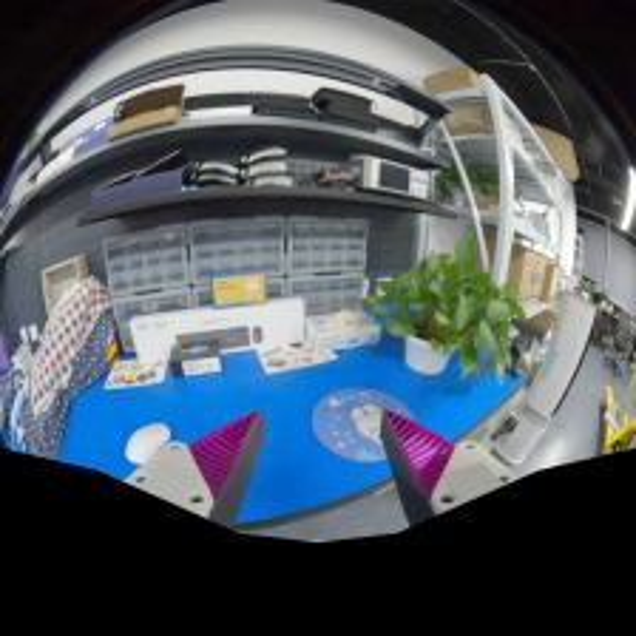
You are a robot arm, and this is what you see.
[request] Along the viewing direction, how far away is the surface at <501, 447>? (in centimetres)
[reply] 105.0 cm
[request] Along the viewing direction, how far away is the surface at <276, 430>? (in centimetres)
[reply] 44.6 cm
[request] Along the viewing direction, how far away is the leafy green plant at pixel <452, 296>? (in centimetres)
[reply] 48.9 cm
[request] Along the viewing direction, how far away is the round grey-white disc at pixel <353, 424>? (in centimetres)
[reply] 46.0 cm
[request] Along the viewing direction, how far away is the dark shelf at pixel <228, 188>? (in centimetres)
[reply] 47.3 cm
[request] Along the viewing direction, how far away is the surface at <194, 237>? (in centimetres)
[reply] 59.9 cm
